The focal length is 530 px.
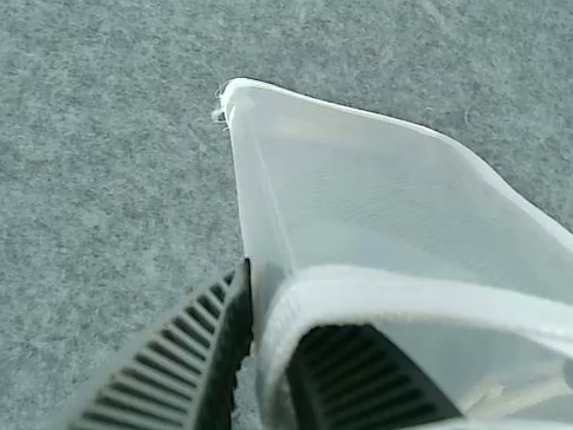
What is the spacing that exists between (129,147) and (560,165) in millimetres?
227

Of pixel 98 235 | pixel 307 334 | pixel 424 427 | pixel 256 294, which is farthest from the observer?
pixel 98 235

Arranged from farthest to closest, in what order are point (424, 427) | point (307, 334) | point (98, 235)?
1. point (98, 235)
2. point (307, 334)
3. point (424, 427)

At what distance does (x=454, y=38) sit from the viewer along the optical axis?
0.296 m

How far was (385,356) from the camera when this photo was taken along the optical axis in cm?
9.5

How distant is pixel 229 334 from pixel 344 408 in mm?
30

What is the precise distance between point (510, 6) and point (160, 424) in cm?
30.7

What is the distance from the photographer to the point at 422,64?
0.952ft

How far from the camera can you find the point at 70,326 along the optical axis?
244 millimetres

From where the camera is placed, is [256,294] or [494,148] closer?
[256,294]

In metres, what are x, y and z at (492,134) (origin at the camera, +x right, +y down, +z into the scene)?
(0.112, -0.044, 0.286)

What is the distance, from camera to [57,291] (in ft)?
0.808

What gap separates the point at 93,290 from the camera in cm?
24.8

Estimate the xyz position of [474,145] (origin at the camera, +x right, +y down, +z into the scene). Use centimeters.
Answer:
(10.1, -3.7, 28.4)

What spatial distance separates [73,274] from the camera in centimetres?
24.9

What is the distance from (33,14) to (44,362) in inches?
6.58

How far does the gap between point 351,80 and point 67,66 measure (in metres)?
0.142

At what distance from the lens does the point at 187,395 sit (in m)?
0.089

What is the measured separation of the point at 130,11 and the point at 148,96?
0.047 m

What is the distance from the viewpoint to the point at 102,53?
0.889ft

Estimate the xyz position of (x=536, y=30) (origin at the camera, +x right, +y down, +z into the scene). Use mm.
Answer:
(144, -106, 303)

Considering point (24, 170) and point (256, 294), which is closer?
point (256, 294)

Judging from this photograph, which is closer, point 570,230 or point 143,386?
point 143,386
